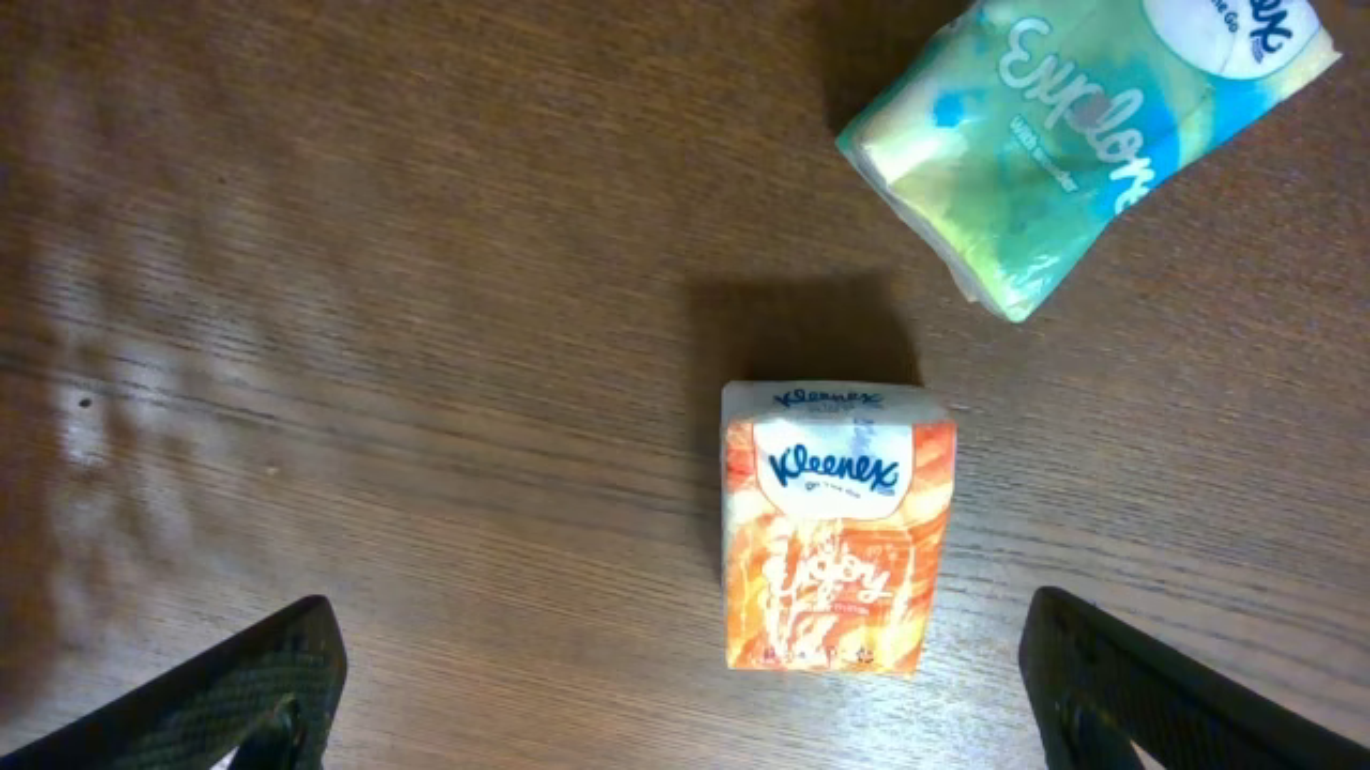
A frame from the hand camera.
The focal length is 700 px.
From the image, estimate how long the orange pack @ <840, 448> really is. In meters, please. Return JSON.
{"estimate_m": 0.07}
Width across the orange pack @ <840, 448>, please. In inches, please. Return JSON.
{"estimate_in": 2}
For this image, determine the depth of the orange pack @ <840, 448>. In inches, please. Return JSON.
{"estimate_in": 6}
